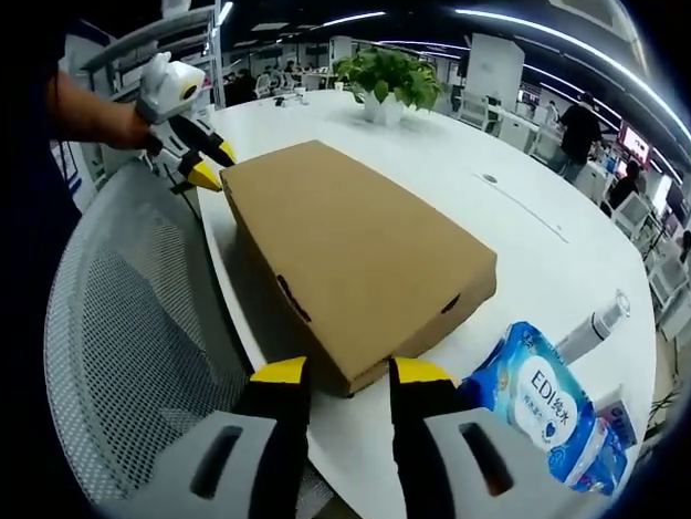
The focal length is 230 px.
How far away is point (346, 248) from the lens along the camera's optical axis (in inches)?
6.65

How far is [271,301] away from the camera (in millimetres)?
240

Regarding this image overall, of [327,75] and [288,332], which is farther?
[327,75]

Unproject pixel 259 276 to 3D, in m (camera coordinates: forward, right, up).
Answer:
(0.264, -0.102, -0.020)

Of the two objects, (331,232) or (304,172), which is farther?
(304,172)

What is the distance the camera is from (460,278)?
0.150 metres

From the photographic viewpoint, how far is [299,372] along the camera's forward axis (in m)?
0.090

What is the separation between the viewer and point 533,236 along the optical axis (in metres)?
0.333

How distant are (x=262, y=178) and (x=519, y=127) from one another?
127.19 inches

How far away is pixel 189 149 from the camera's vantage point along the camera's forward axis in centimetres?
21.5

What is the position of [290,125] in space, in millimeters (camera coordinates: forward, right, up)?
(714, -198, 475)

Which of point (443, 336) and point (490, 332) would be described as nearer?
point (443, 336)

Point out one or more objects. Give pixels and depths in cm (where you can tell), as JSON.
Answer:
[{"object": "box", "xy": [347, 245], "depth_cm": 17.1}, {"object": "white bottle", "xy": [590, 333]}, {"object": "potted plant", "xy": [386, 79], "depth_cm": 56.5}, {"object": "grey mesh chair", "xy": [137, 350]}]

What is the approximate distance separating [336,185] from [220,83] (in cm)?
221.7

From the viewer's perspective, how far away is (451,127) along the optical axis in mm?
813

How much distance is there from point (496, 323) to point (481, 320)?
0.072 feet

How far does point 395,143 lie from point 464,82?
18.591ft

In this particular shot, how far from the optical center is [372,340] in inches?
4.78
